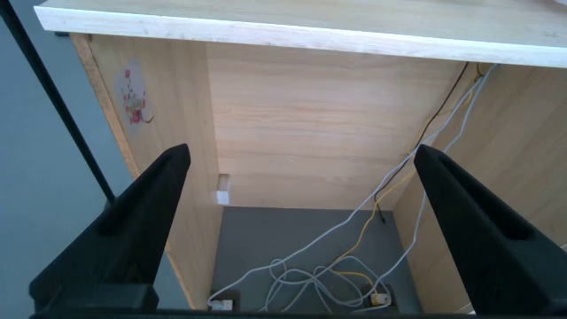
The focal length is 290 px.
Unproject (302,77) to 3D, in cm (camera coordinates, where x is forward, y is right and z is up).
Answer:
(84.1, 4.1, 26.8)

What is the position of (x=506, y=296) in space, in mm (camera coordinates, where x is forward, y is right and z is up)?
(82, 58, -33)

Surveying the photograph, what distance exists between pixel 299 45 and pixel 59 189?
1401mm

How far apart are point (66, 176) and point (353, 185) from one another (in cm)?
121.8

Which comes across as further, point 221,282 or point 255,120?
point 221,282

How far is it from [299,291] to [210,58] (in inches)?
33.14

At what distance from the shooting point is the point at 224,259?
3.735ft

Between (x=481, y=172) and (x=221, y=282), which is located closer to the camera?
(x=481, y=172)

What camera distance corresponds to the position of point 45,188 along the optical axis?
123.2 centimetres

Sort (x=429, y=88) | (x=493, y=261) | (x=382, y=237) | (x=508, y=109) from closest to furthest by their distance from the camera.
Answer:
(x=493, y=261)
(x=508, y=109)
(x=429, y=88)
(x=382, y=237)

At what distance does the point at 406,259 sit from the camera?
3.993 feet

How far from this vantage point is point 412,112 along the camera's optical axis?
0.950 meters

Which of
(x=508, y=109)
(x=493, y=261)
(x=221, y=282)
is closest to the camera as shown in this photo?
(x=493, y=261)

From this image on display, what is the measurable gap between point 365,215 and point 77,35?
1.228m

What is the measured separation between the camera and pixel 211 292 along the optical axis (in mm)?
1064

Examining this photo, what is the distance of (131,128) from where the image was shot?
328 mm

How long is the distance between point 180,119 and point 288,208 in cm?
82.0

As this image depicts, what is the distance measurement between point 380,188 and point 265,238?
509mm

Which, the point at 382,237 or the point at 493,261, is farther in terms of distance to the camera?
the point at 382,237

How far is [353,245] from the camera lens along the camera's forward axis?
1.228 m

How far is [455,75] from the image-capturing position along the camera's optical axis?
859mm

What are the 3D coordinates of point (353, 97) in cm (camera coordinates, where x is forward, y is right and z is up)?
(90.3, 19.9, 22.5)

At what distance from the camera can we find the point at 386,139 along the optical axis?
1.036 metres
